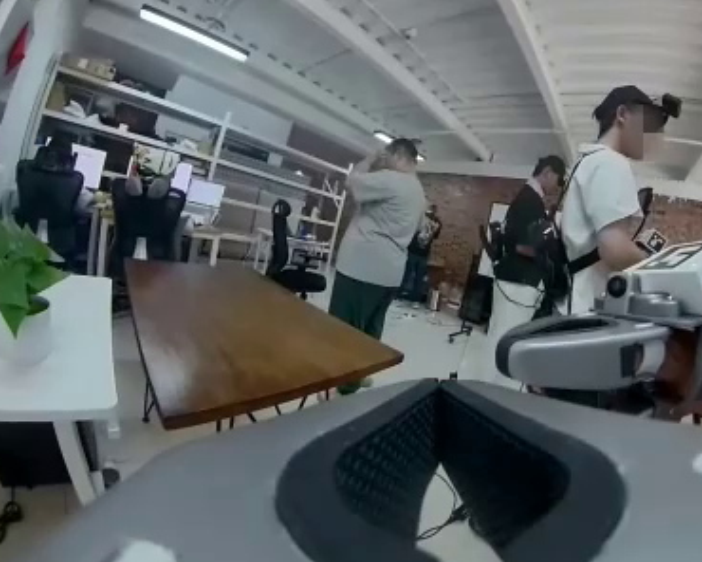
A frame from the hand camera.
How far from the camera would you say the point at (342,46) is?
Answer: 8.2 feet.
Please tell me whether the point at (315,143) or the point at (393,92) is farther from the camera.
Answer: The point at (315,143).
What distance separates the point at (668,190) from the point at (672,202)?
Answer: 0.5 feet.
What is the distance between the point at (342,46) and the point at (393,92), measured point to point?
Answer: 3.2 feet.
Estimate the distance from the camera to the point at (668,190).
Answer: 6.9 feet.
Is it more than 0.2 feet from the camera to the point at (647,287)? Write 1 for yes and 0 for no.
Answer: 1
